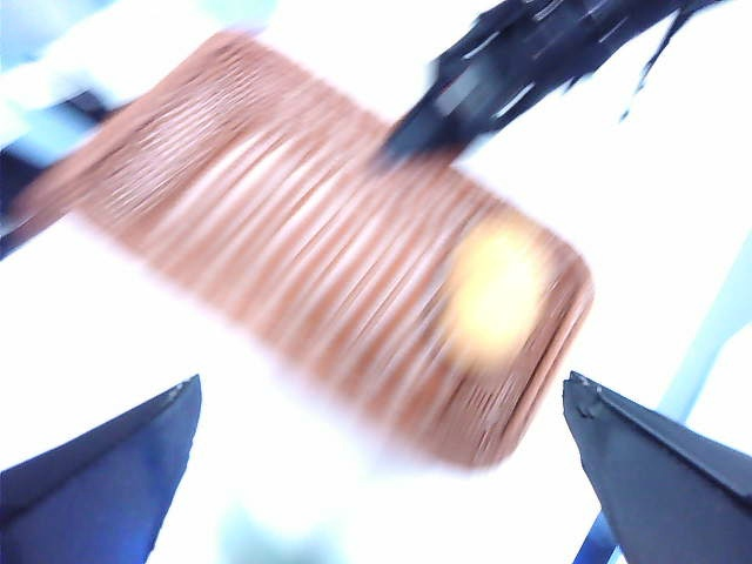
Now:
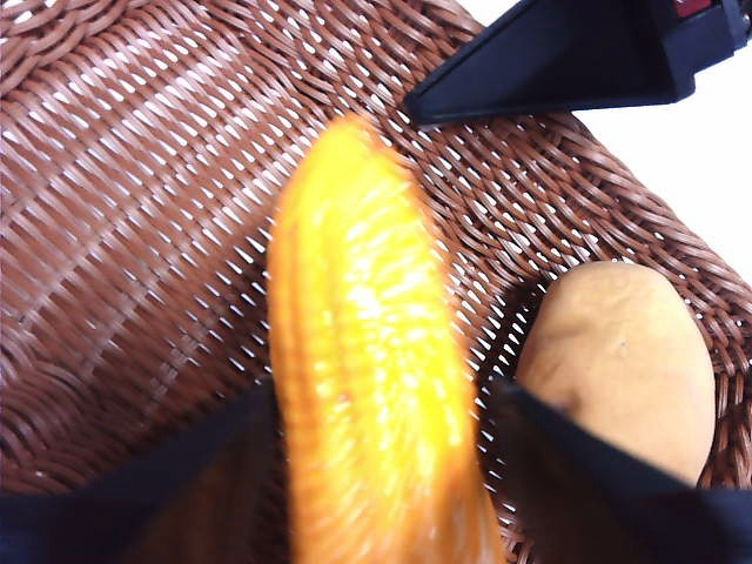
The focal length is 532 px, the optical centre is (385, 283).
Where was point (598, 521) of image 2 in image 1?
on the gripper
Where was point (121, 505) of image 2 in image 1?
on the gripper
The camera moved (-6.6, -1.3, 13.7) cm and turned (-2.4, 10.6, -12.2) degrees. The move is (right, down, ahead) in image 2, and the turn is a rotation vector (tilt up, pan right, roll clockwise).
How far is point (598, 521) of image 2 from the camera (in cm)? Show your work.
In image 1: it moves with the camera, so can't triangulate
Estimated depth ≈ 7.9 cm
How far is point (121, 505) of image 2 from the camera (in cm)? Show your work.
In image 1: it moves with the camera, so can't triangulate
Estimated depth ≈ 6.9 cm
